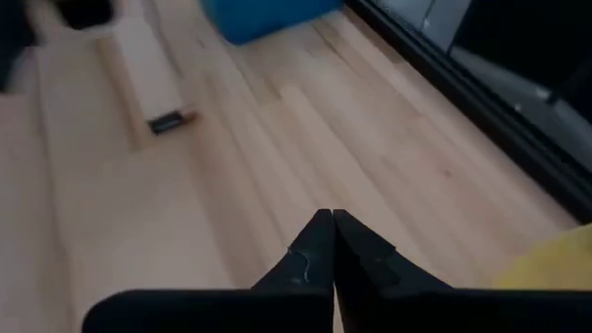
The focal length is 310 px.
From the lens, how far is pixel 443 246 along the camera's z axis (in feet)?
0.825

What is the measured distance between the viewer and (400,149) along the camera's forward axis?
30.2 centimetres

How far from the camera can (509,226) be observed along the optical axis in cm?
25.9

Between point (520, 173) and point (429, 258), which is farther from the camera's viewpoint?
point (520, 173)

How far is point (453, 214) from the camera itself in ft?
0.870

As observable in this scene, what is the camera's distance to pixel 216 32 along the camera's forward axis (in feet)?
1.320

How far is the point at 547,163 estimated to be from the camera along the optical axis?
0.902 feet

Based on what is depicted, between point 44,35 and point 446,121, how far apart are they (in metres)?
0.499

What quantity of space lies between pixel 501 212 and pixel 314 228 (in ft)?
0.818

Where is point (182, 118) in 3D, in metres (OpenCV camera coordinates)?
(-0.114, -0.048, 0.316)

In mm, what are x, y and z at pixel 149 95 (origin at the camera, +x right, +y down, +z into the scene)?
(-161, -78, 345)

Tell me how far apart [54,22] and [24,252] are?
1.060ft

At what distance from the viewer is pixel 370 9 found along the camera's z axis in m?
0.394

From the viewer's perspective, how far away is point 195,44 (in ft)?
1.282

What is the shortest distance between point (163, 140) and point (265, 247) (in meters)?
0.151

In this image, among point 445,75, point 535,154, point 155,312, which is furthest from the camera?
point 445,75

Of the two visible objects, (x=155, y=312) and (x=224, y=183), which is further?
(x=224, y=183)

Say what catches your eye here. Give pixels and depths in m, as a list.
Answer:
- small dark battery (166, 122): 0.311 m
